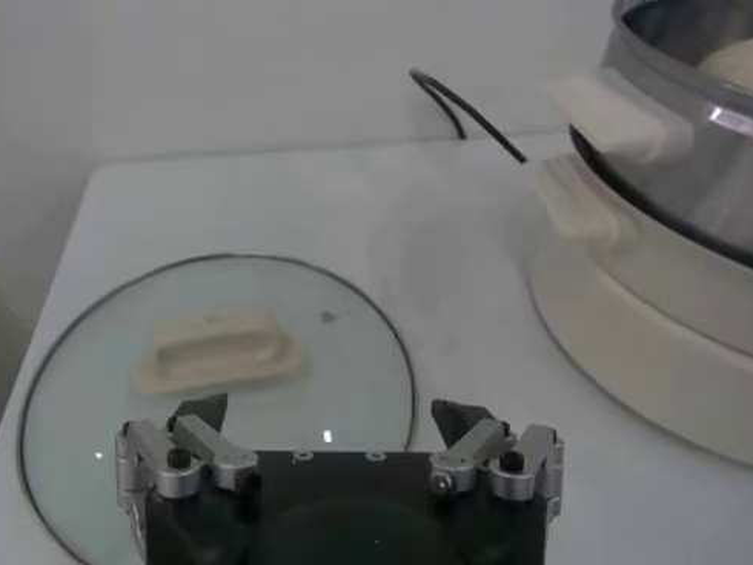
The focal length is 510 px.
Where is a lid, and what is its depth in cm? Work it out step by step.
Location: (329, 403)
Opposite edges: (20, 471), (383, 315)
Apparent size = √((383 − 20)² + (471 − 315)²) = 395 px
Physical size ≈ 27.7 cm
Depth = focal length × physical size ÷ apparent size = 510 × 27.7 ÷ 395 = 35.8 cm
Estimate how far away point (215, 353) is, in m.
0.336
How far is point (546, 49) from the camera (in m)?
0.569
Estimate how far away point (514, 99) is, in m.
0.609
